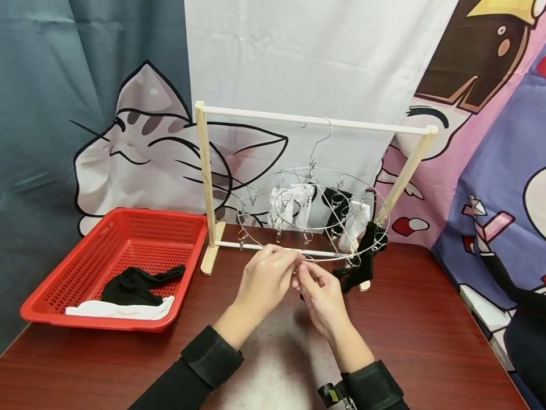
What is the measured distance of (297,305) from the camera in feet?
2.166

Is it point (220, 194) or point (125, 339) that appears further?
point (220, 194)

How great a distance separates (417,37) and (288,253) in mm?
529

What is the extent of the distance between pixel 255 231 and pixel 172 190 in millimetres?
295

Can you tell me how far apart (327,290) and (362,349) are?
102mm

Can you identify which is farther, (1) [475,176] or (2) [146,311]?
(1) [475,176]

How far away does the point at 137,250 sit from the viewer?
30.07 inches

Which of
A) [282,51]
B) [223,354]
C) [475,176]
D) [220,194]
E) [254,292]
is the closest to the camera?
[223,354]

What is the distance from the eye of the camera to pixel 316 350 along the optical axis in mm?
575

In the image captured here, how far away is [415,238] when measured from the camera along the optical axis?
2.939ft

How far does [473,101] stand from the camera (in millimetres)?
563

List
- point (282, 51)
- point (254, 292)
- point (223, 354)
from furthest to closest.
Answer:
point (282, 51) > point (254, 292) > point (223, 354)

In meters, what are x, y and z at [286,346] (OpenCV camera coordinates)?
(0.029, 0.335, 0.579)

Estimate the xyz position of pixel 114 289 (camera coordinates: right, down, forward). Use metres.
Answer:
(-0.361, 0.212, 0.622)

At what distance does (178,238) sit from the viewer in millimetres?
800

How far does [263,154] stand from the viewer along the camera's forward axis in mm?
720

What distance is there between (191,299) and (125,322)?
175 mm

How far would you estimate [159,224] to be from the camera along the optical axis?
76.2 cm

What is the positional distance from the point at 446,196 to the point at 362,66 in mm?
414

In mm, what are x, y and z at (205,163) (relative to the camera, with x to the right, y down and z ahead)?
(-139, -96, 560)

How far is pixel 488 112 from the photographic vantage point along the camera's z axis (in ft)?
1.945

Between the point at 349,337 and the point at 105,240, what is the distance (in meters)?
0.619

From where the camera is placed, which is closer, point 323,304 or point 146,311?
point 323,304
